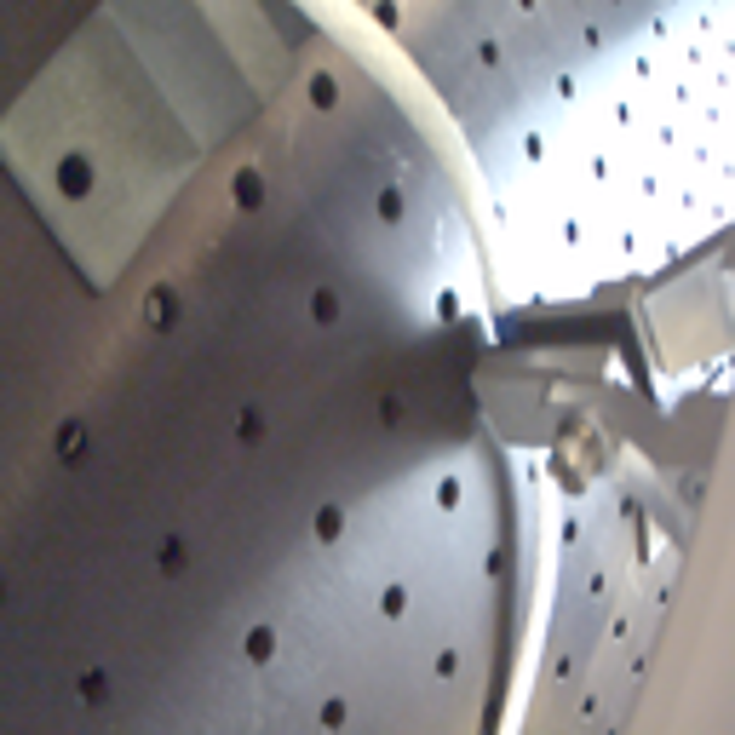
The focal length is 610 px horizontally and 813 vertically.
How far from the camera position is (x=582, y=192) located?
185 millimetres

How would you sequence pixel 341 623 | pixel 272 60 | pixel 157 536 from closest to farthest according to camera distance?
pixel 272 60 < pixel 157 536 < pixel 341 623

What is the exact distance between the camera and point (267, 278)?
0.121 m

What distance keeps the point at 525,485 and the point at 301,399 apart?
7.7cm

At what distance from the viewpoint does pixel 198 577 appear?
0.114m

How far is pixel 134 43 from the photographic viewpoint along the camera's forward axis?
0.319ft

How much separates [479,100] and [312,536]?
0.315 ft

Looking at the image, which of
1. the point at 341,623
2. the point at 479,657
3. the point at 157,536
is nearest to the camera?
the point at 157,536

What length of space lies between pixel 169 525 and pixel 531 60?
0.140 meters

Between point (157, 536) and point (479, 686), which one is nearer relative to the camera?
point (157, 536)

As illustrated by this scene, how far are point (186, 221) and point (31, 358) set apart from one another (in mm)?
35

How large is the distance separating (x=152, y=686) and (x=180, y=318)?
2.17 inches

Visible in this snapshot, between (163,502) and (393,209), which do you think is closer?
(163,502)

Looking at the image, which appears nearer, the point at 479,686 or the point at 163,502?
the point at 163,502

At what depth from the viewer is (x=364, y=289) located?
0.136 m

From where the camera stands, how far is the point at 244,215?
0.118 m

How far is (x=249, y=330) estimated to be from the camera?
119mm

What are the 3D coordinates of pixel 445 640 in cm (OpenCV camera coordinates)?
(1.9, 5.4, 15.4)

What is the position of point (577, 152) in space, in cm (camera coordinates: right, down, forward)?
(6.6, -5.3, 18.3)

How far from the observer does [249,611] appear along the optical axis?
0.396 ft

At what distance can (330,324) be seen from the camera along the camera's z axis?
131 mm

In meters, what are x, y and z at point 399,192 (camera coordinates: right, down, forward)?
(0.006, -0.032, 0.141)

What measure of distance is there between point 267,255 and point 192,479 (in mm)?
37
